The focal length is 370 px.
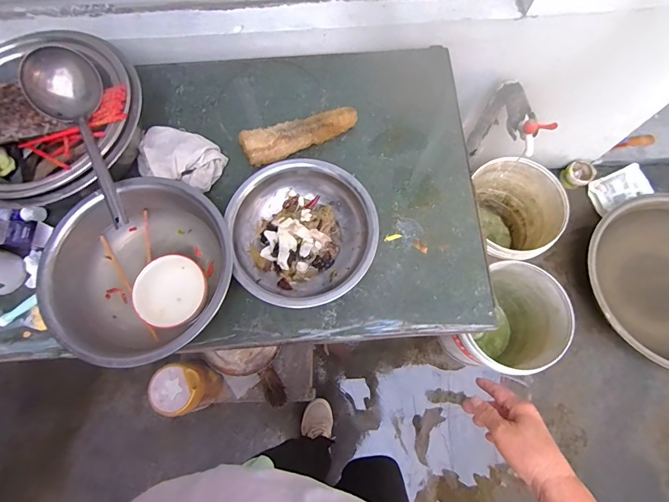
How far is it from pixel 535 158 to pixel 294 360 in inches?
46.11

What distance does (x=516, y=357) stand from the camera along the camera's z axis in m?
1.19

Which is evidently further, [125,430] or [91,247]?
[125,430]

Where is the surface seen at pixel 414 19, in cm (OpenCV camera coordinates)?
(17.4, -50.3, 80.0)

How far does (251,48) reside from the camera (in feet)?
2.68

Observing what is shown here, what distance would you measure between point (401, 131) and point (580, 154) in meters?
1.04

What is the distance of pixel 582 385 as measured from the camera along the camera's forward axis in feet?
4.35

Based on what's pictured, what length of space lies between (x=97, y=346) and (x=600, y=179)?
180.4cm

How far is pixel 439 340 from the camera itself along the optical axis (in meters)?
1.33

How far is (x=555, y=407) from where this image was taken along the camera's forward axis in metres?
1.30

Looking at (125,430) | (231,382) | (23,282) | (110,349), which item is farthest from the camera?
(125,430)

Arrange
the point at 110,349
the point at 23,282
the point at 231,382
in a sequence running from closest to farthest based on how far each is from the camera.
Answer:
the point at 110,349, the point at 23,282, the point at 231,382

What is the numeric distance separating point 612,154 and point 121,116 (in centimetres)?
174.0

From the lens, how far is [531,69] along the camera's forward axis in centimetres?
95.6

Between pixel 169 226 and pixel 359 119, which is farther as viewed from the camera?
pixel 359 119

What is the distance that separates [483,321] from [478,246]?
0.476ft

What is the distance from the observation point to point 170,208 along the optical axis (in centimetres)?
69.8

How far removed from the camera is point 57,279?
2.133 feet

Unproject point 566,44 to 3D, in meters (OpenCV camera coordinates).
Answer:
(0.560, -0.498, 0.888)

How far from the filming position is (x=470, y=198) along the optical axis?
2.449ft

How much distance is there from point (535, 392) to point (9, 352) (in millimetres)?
1507

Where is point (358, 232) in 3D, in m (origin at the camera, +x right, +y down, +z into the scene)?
(0.046, -0.036, 0.700)
